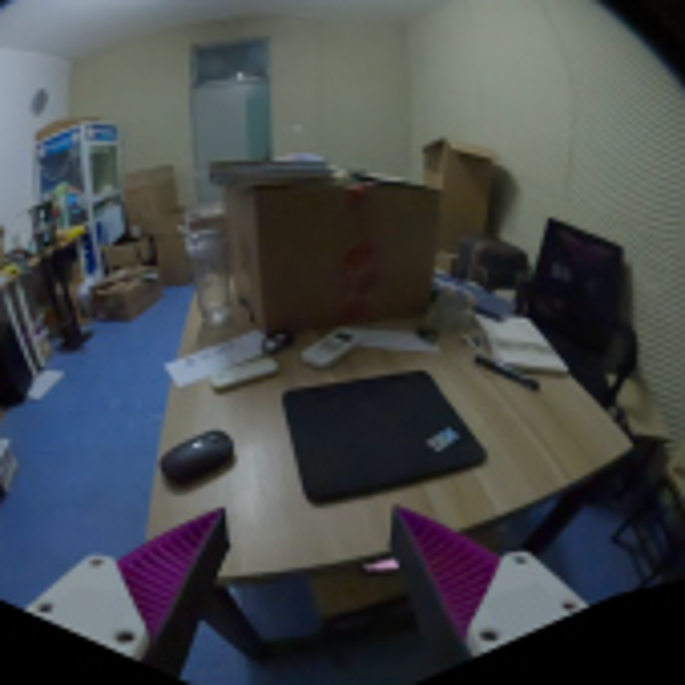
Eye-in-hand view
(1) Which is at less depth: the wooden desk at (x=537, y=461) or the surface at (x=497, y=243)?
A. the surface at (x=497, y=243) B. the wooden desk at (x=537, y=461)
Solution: B.
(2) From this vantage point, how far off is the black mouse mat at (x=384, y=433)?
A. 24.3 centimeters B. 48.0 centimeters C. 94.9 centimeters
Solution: B.
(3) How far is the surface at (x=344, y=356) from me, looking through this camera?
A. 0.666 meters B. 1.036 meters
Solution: A.
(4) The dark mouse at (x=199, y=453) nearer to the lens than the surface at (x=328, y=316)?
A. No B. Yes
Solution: B.
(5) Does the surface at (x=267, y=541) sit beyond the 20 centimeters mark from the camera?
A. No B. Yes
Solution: B.
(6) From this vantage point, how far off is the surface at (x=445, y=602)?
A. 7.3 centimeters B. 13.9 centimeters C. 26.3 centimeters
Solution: A.
